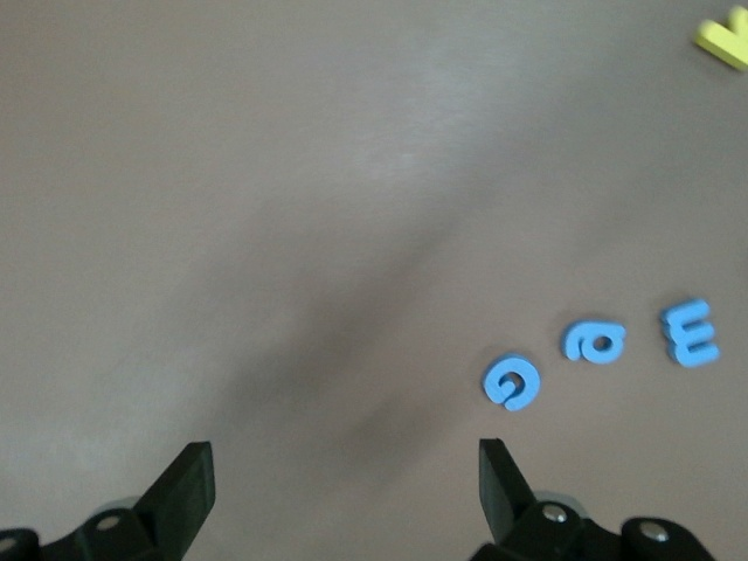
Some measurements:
Planning a pinch grasp: is the blue letter at pixel [692, 350] narrower than the 6.1 cm finger gap?
(a) No
(b) Yes

(b) Yes

I'm curious how long the blue letter at pixel [692, 350] is.
(a) 7 cm
(b) 4 cm
(c) 1 cm
(d) 2 cm

(b) 4 cm

From this vantage point, how far off is the blue letter at pixel [692, 350]?
(a) 47 cm
(b) 26 cm
(c) 15 cm
(d) 8 cm

(b) 26 cm

